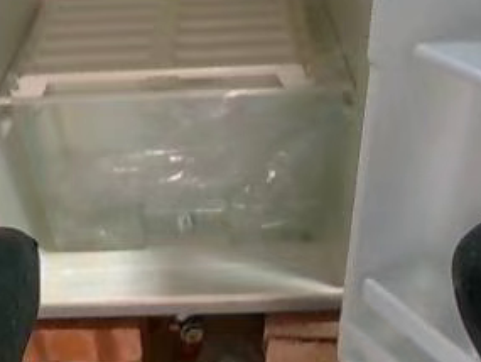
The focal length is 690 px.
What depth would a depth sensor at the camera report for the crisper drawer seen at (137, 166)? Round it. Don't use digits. Thirty-two inches
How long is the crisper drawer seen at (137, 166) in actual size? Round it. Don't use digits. Fourteen inches
